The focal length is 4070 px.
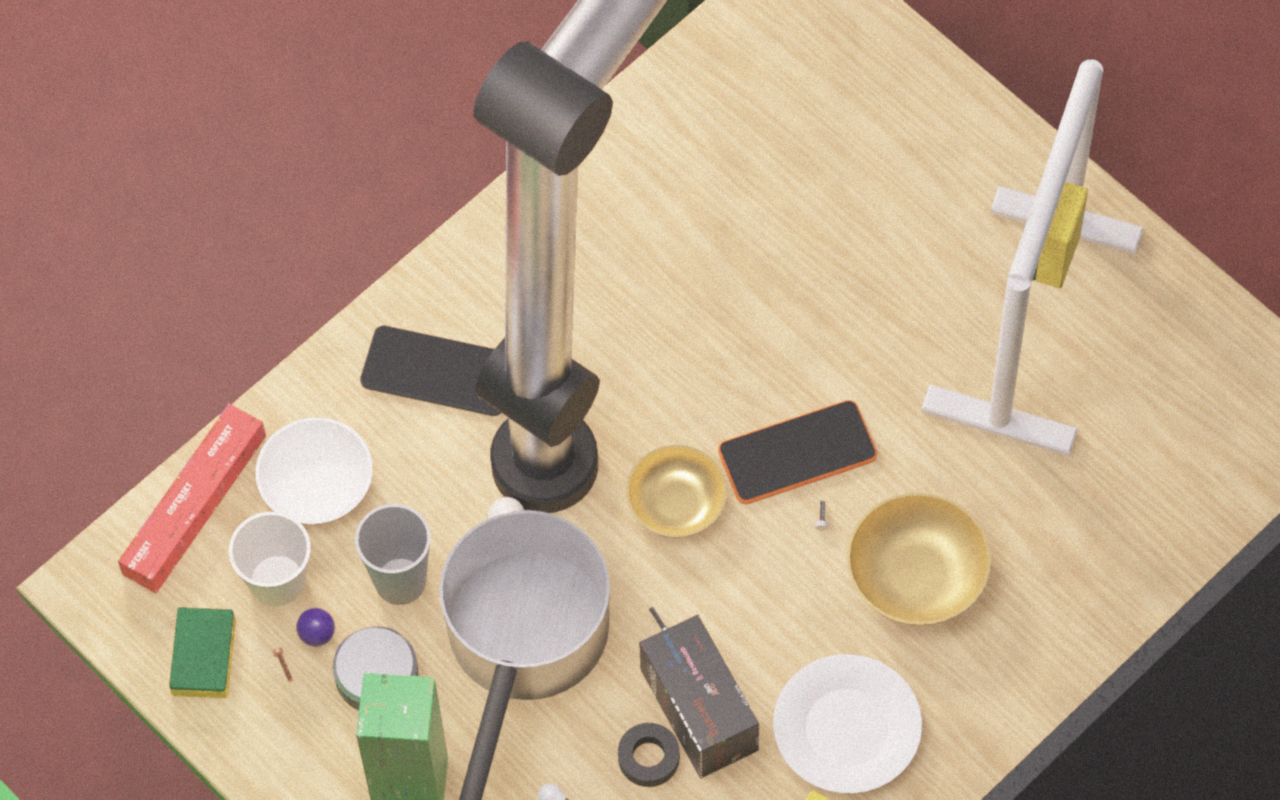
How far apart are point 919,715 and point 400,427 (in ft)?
2.05

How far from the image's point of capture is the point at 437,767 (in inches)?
156.48

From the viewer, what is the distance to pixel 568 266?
3822 millimetres

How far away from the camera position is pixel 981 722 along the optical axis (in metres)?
4.09

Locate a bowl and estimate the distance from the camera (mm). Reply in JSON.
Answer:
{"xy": [676, 491], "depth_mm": 4205}

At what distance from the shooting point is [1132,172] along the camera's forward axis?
535.3 cm

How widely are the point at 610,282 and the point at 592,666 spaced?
0.44 metres

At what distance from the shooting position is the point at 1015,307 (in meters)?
3.98

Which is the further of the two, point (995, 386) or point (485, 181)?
point (485, 181)

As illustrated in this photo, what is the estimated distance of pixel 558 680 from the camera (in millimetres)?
4079

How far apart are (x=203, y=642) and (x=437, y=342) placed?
41.5 cm

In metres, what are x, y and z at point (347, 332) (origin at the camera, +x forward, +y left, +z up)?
(4.297, 0.309, 0.071)

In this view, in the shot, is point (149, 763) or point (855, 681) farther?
point (149, 763)

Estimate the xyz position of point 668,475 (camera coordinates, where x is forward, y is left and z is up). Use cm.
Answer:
(421.2, -3.0, -7.8)

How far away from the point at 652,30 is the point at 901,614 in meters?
1.46

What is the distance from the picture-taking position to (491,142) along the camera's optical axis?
5389 mm

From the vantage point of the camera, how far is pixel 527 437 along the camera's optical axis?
13.429 feet

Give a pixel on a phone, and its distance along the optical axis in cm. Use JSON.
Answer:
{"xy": [426, 368], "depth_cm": 426.8}
